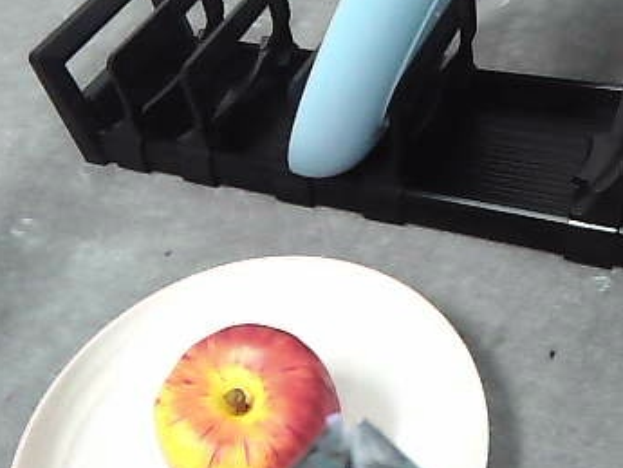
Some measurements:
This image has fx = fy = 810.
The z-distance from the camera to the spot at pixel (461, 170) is 0.438 metres.
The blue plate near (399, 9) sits 0.311 metres from the camera.
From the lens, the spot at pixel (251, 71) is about 0.506 metres away.
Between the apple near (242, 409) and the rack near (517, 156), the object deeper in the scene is the rack.
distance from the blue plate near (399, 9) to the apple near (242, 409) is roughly 0.160 metres
